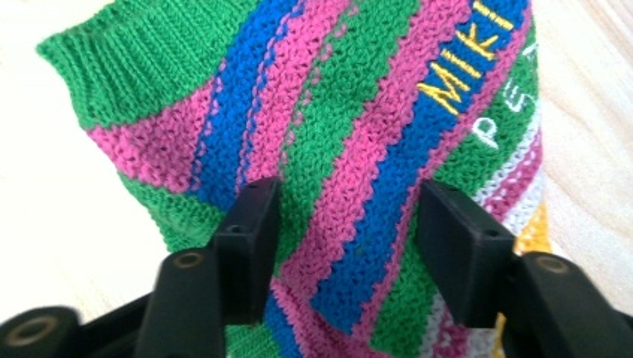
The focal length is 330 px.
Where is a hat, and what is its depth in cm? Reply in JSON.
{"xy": [336, 112], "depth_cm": 9.5}
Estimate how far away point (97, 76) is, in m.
0.094
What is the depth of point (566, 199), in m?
0.112
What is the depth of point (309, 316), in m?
0.094
